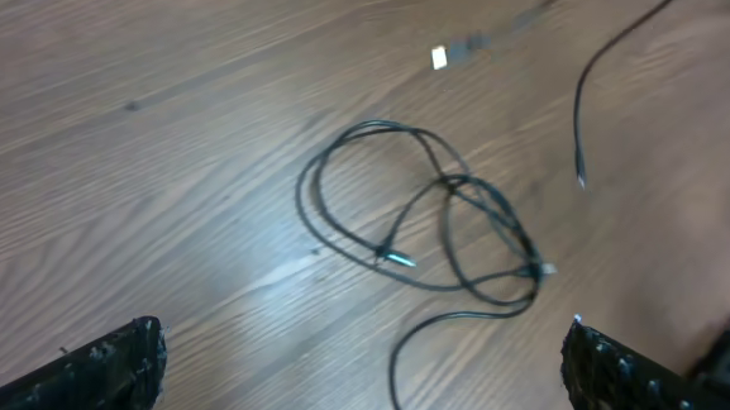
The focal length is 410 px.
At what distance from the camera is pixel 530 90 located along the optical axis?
1.757ft

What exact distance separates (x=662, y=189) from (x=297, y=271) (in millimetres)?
508

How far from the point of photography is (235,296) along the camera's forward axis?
0.385m

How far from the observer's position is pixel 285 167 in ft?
1.394

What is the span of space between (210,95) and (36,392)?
1.318 feet

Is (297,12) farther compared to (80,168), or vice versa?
(297,12)

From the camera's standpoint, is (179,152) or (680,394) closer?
(680,394)

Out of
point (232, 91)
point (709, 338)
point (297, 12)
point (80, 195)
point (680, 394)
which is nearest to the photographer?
point (680, 394)

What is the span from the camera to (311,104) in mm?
449

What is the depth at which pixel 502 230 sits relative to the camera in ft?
1.561

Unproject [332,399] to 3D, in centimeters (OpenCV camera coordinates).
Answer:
(-3.1, 18.1, 38.7)

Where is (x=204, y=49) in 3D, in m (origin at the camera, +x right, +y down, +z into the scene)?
(-0.169, -0.164, 0.431)

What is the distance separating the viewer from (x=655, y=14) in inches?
25.28

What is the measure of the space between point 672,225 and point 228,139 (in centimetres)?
57.8

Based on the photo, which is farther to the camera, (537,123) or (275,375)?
(537,123)

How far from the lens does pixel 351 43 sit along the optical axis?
48.0cm

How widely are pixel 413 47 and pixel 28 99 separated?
40.1cm

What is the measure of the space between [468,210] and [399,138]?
115mm

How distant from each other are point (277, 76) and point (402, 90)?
5.70 inches

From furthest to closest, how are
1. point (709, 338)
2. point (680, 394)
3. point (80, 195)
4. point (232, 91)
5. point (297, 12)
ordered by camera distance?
1. point (709, 338)
2. point (297, 12)
3. point (232, 91)
4. point (80, 195)
5. point (680, 394)

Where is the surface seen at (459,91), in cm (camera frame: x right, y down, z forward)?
(11.8, -14.0, 50.5)

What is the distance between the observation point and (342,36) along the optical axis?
0.479 meters

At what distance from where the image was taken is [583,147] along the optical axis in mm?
537
